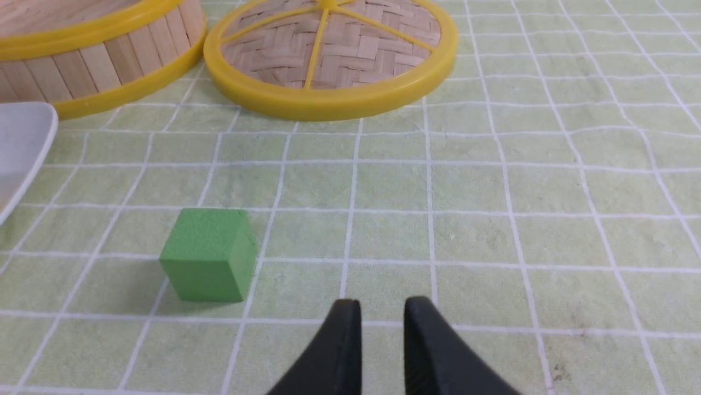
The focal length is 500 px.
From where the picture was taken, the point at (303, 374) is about 3.2 inches away.
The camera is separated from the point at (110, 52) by 14.9 inches.
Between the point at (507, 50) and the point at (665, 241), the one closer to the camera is the point at (665, 241).
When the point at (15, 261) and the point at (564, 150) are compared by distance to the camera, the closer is the point at (15, 261).
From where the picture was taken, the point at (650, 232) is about 11.2 inches away.
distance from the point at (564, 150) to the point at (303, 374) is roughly 12.0 inches
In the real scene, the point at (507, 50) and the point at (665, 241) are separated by 9.2 inches, point to point.
